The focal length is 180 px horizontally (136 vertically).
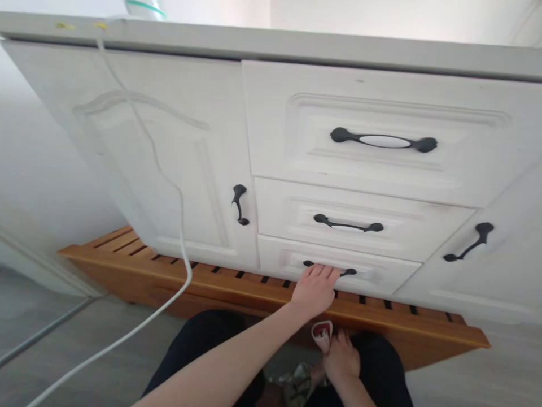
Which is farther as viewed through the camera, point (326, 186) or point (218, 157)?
point (218, 157)

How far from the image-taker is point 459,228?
0.821 ft

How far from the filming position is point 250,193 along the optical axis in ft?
1.245

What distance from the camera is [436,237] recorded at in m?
0.279

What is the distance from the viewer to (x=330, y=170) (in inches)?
10.32

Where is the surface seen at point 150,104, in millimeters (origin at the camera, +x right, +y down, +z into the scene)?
(-181, -206, 324)

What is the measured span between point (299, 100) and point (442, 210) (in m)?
0.316

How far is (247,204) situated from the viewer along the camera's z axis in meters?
0.407

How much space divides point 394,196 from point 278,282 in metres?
0.538

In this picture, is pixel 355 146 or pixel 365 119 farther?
pixel 355 146

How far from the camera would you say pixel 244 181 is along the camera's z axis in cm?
36.1

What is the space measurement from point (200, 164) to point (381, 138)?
0.326 m

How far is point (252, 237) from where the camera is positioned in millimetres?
480

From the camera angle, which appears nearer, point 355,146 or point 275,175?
point 355,146

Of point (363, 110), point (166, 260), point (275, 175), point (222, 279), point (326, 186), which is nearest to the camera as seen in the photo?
point (363, 110)

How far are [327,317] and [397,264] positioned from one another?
334mm

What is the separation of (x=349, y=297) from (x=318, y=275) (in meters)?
0.263

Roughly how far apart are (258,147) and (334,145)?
0.409 feet

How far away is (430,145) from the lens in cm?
17.8

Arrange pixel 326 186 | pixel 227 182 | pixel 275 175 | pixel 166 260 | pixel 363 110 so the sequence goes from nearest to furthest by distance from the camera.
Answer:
pixel 363 110 < pixel 326 186 < pixel 275 175 < pixel 227 182 < pixel 166 260

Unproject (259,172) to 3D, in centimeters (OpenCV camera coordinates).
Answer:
(-1.8, -7.5, 33.0)

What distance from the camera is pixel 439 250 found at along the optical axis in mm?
295

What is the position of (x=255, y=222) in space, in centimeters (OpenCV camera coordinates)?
(-3.1, 5.7, 43.6)
